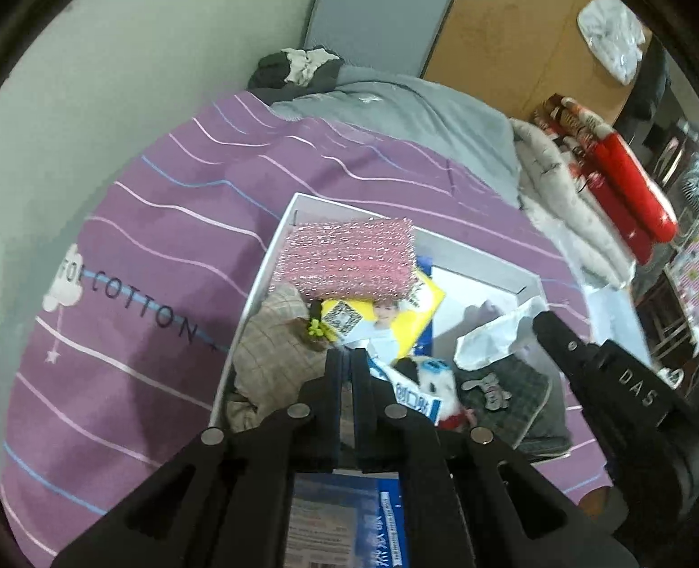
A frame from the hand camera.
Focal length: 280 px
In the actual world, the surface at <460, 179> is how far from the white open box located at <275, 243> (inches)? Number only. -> 11.4
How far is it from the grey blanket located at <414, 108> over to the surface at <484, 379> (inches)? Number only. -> 22.4
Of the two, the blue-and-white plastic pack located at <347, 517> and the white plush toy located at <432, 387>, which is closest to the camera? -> blue-and-white plastic pack
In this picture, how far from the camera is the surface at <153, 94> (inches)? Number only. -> 10.7
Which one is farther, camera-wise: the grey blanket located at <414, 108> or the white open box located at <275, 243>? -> grey blanket
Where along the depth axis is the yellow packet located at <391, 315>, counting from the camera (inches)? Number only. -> 7.4
